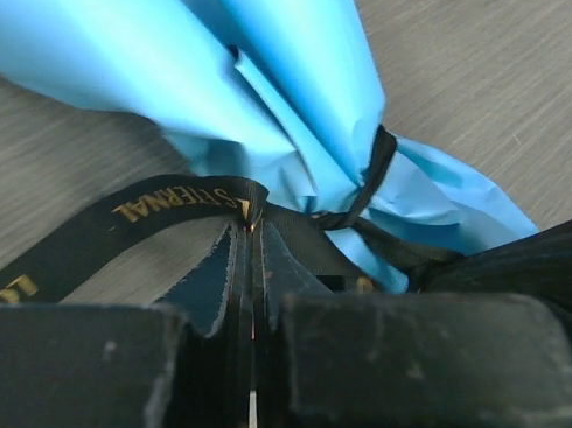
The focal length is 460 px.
Please report the left/right offset of the knot at (383, 148) from the gripper. (Unit: mm)
=> 57 millimeters right
How far does the TCP still need to travel forward to reach the level of the knot at (383, 148)? (Unit: mm)
=> 54 millimeters
